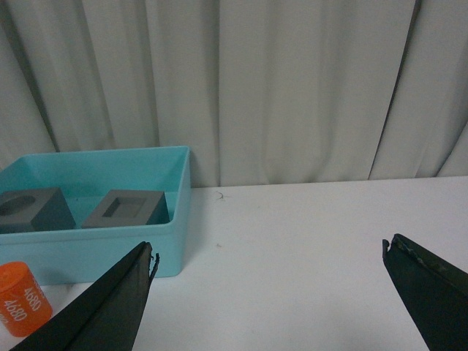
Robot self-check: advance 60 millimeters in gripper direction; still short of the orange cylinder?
Yes.
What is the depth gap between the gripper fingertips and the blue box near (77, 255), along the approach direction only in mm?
198
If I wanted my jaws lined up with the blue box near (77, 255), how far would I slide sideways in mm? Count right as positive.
-213
